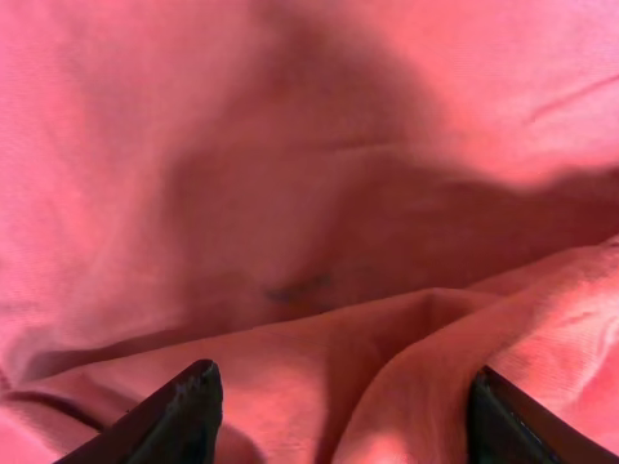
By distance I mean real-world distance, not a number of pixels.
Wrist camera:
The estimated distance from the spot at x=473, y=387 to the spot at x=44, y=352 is 4.5 inches.
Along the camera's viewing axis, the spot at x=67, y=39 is 4.8 inches out.
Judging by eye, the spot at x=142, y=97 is 4.8 inches from the camera.
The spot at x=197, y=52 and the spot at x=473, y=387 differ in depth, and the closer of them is the spot at x=473, y=387.
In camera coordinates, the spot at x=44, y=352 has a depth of 4.8 inches.
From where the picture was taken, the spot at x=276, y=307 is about 4.7 inches away.
